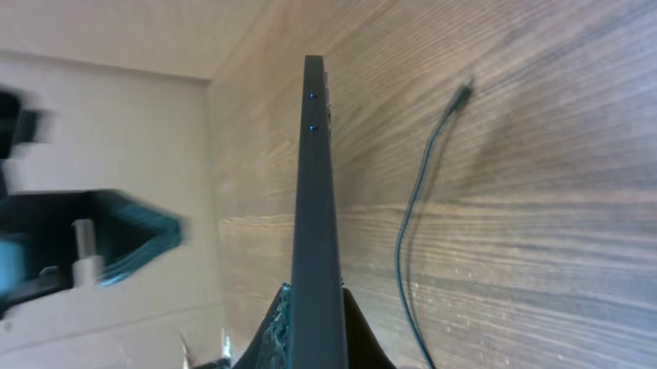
Identify whichever of the surface at (117, 218) and the surface at (404, 94) lies farther from the camera.
surface at (404, 94)
Quick one: depth of the surface at (635, 58) (metres)? Number only.
0.191
depth from camera for the surface at (346, 127)
[metres] Number only.
0.417
depth from camera for the surface at (459, 197)
[metres] Number only.
0.290
depth of the surface at (419, 233)
[metres] Number only.
0.329
Distance, the surface at (94, 118) to the surface at (459, 197) (metres)? Number only.
0.871
